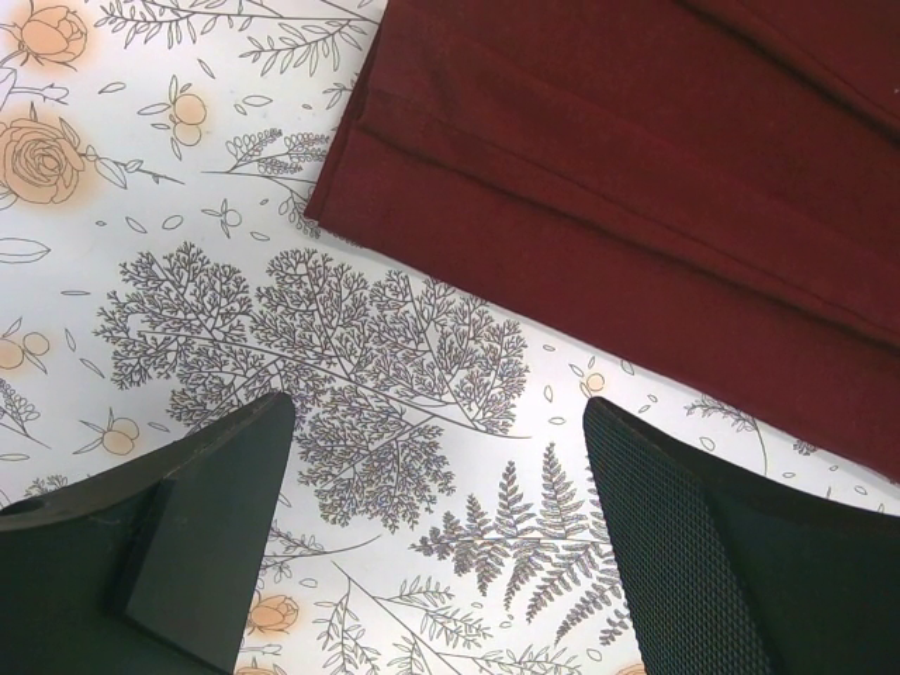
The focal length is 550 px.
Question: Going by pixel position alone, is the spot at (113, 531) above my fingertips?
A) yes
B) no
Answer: B

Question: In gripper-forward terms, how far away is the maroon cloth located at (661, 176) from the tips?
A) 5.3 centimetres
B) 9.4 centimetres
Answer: B

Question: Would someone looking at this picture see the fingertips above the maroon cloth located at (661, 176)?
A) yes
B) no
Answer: B

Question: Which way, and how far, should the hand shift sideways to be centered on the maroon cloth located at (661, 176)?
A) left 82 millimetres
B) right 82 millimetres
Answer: B

